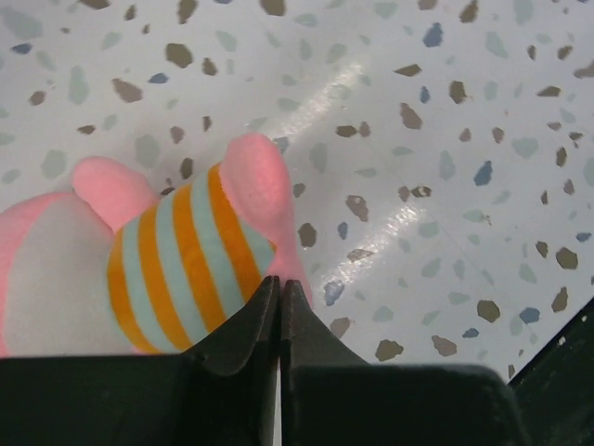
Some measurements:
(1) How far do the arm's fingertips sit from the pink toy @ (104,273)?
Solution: roughly 8.8 cm
